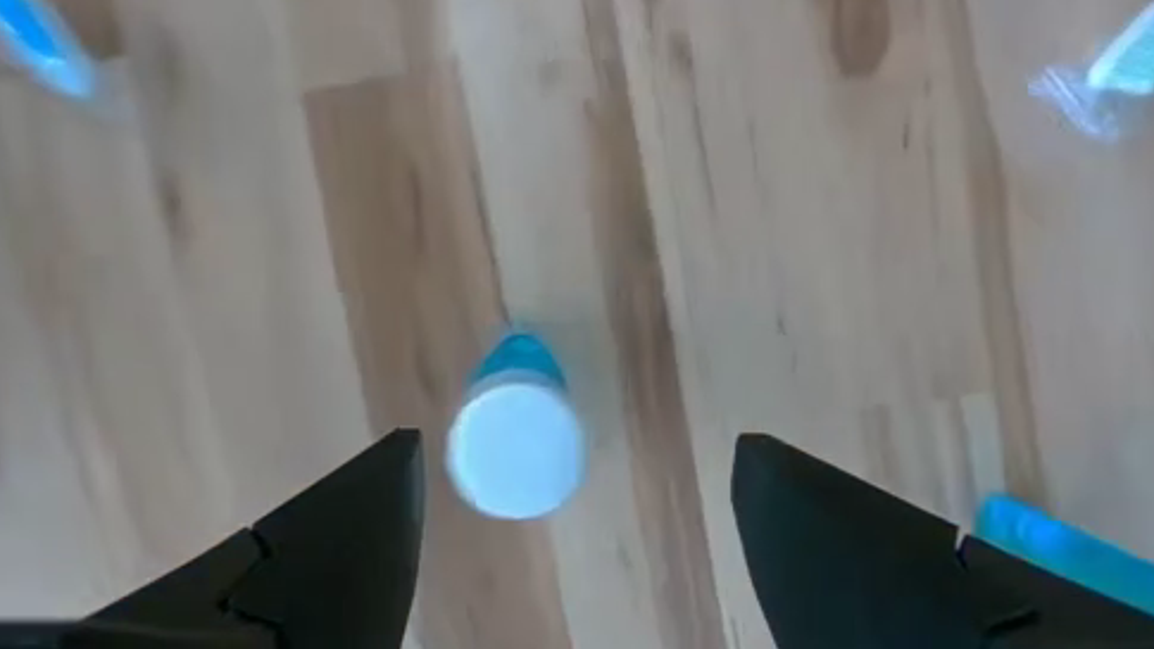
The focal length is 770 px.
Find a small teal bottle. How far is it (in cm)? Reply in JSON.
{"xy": [1019, 528], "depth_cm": 20.9}
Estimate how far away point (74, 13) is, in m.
0.206
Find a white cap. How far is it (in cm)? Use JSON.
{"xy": [517, 450], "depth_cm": 12.7}
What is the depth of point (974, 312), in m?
0.215
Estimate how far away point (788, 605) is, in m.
0.093
